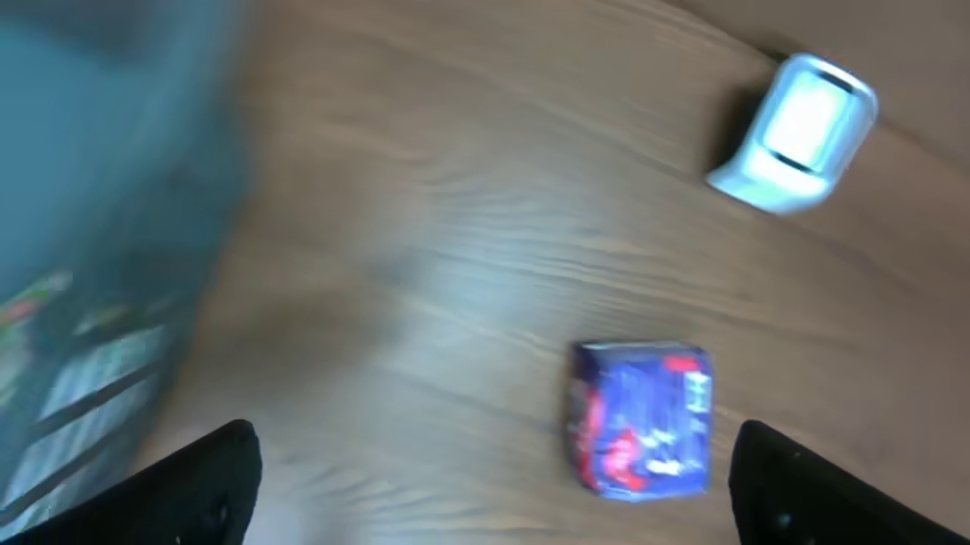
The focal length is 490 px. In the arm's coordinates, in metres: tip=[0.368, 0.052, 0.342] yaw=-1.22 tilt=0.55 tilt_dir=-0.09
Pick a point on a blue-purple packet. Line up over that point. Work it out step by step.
Blue-purple packet: at (641, 418)
Going straight down, the gripper lands at: (384, 324)
Error right in the image ≈ 0.217 m
Error up in the image ≈ -0.079 m
Image right, in the arm's axes = (cos(yaw), sin(yaw)) = (cos(-1.22), sin(-1.22)) = (0.344, -0.939)
Image up, in the arm's axes = (-sin(yaw), cos(yaw)) = (0.939, 0.344)
Move = error right × image right + error up × image up = 0.217 × (0.344, -0.939) + (-0.079) × (0.939, 0.344) = (0.000, -0.231) m
Target = tip + move = (0.368, 0.052) + (0.000, -0.231) = (0.368, -0.179) m
Length of the move = √(0.000² + (-0.231)²) = 0.231 m
Already lined up (within 0.02 m)? 0.231 ≥ 0.02, so no
